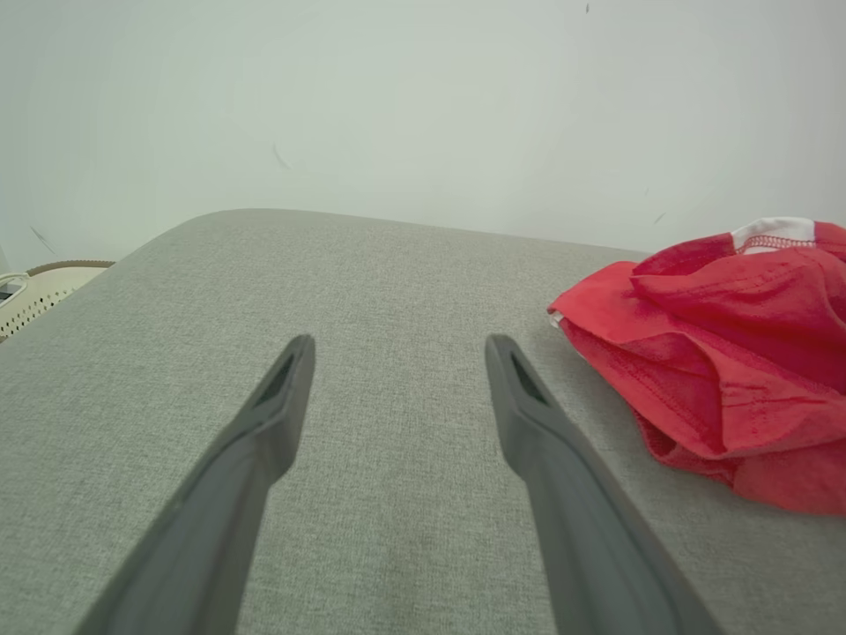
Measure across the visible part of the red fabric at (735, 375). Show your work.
Physical span ≈ 13.2 cm
Edges: (700, 239), (769, 503)
Span in the image = sqrt((769 - 700)^2 + (503 - 239)^2) = 273 px
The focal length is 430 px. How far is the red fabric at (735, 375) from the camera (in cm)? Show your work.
Depth = focal length * physical span / span in the image = 430 * 13.2 / 273 = 20.8 cm
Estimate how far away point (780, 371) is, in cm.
18.3
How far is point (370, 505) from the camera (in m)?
0.19
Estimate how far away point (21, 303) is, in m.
0.66
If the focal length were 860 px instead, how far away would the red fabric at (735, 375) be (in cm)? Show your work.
Depth = focal length * physical span / span in the image = 860 * 13.2 / 273 = 41.6 cm
